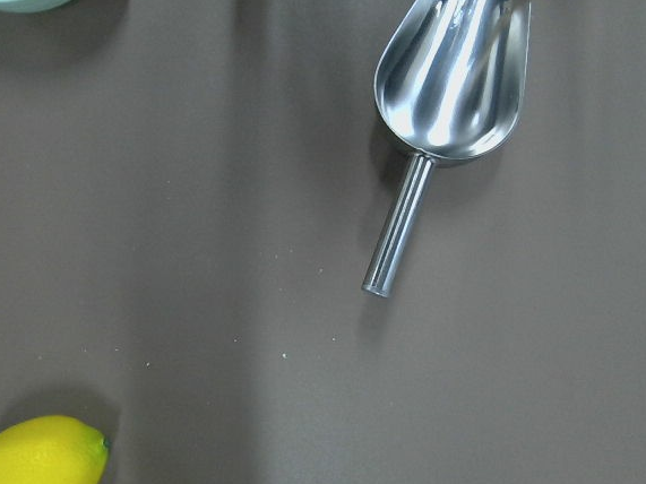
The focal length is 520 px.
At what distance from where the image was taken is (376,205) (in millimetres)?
380

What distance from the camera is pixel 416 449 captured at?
1.224 feet

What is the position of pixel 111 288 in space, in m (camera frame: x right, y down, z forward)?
(-0.152, 0.034, 0.374)

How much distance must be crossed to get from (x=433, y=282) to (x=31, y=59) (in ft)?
1.098

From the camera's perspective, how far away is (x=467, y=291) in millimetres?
378

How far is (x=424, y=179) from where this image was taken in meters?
0.335

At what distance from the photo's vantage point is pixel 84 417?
37.0 centimetres

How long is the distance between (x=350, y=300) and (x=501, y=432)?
0.144 m

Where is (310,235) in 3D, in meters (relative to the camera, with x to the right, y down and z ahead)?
(-0.009, -0.004, 0.378)

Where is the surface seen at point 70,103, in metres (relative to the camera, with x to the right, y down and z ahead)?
(-0.183, -0.101, 0.379)

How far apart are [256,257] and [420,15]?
201mm

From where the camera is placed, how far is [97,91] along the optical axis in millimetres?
380

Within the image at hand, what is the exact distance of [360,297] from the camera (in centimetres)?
37.7

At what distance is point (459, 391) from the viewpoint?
0.375m

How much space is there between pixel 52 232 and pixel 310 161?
19.3 cm

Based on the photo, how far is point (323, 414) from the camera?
1.223 ft

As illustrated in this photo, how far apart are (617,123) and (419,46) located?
15.9 centimetres

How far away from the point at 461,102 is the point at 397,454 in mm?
251
